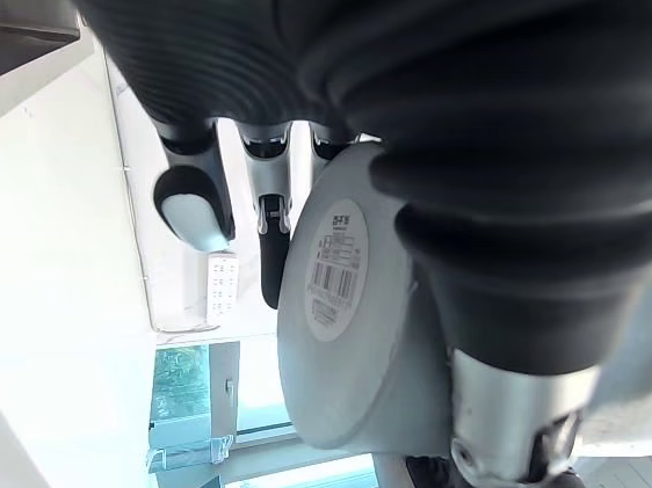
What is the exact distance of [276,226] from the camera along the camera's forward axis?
0.157 meters

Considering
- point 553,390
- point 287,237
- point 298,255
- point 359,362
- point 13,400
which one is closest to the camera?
point 553,390

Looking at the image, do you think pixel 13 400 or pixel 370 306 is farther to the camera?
pixel 13 400

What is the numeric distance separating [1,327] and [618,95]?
35.7 centimetres

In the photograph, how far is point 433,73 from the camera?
0.051 m

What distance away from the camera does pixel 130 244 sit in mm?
679

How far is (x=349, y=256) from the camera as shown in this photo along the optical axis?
9.2 cm

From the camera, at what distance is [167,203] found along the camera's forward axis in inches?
4.22

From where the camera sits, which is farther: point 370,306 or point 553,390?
point 370,306

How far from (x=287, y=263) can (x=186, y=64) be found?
0.250 ft

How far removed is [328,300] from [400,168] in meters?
0.047

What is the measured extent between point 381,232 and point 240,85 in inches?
1.73

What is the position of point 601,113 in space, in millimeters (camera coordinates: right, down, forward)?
(35, -17, 45)

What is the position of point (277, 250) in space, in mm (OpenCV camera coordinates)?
(-22, 3, 159)

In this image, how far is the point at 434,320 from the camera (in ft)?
0.234

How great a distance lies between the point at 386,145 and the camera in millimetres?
67

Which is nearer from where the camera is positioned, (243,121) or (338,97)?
(338,97)

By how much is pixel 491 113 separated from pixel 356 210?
0.049 meters

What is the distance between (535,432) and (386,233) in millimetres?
50

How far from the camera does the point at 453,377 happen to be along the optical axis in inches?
2.84

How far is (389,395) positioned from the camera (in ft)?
0.243

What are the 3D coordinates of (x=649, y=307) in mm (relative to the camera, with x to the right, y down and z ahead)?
(85, 17, 89)

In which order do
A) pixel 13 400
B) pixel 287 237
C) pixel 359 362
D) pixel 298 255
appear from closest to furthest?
pixel 359 362 → pixel 298 255 → pixel 287 237 → pixel 13 400
